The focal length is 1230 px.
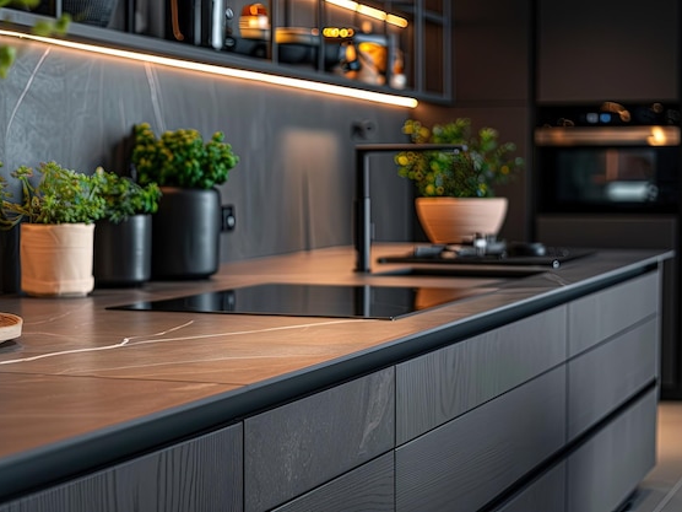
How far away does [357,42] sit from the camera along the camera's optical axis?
391 centimetres

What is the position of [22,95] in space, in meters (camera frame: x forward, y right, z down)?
(2.62, -0.68, -0.34)

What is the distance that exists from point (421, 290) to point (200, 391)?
1391mm

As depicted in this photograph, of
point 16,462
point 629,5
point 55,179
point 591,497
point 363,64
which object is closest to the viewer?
point 16,462

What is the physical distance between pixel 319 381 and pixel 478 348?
2.27 ft

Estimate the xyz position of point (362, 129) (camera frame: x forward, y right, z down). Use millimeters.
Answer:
(4570, 80, -471)

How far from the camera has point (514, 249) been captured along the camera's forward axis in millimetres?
3867

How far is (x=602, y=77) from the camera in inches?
210

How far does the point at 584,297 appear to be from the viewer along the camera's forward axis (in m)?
3.09

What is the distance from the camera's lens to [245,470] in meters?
1.44

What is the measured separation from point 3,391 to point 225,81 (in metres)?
2.32

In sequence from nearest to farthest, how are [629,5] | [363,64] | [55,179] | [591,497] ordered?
1. [55,179]
2. [591,497]
3. [363,64]
4. [629,5]

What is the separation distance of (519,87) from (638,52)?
0.53 m

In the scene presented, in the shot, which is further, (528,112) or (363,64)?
(528,112)

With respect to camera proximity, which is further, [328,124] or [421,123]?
[421,123]

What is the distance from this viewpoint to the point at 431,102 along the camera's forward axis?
5.20 meters

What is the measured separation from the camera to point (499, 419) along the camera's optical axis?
2.45 metres

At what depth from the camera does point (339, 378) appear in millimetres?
1741

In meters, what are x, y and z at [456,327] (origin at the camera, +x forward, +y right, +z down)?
(2.22, 0.21, 0.13)

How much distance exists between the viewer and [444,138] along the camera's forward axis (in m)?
4.69

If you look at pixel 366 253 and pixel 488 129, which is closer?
pixel 366 253

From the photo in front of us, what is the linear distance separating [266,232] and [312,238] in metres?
0.37

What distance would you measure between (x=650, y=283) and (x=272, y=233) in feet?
4.01
